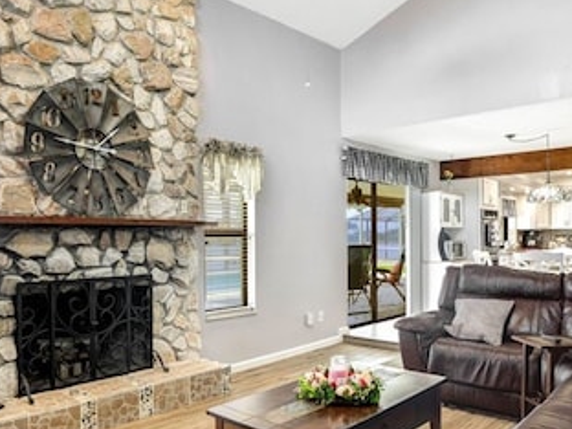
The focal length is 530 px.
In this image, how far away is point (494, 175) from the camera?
7872mm

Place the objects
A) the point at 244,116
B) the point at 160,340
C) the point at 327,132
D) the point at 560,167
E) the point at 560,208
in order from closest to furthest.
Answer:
the point at 160,340 → the point at 244,116 → the point at 327,132 → the point at 560,167 → the point at 560,208

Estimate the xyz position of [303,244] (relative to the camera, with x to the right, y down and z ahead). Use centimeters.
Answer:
(18, 34, 574)

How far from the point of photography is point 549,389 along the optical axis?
11.2ft

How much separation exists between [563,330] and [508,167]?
13.7ft

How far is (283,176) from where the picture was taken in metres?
5.53

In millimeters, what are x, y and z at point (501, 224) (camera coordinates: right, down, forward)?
(3872, 202, 9649)

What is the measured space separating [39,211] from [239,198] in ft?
6.63

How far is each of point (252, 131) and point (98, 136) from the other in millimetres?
1681

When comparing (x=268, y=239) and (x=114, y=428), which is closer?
(x=114, y=428)

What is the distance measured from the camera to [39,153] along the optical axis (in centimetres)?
363

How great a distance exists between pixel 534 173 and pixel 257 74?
459cm

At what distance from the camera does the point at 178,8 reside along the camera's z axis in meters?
4.61

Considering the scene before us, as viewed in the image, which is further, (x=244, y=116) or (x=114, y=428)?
(x=244, y=116)

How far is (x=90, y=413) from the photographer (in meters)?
3.33

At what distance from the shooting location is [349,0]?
5557 mm

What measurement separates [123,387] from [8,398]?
2.42 feet

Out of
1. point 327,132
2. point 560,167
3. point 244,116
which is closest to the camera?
point 244,116

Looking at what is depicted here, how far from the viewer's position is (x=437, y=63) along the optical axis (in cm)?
564

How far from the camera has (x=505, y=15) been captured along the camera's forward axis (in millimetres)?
5238

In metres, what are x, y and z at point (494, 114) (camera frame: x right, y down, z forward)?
(2.08, -0.99, 5.42)

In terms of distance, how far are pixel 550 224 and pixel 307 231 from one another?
7790 mm

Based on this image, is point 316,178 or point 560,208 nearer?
point 316,178
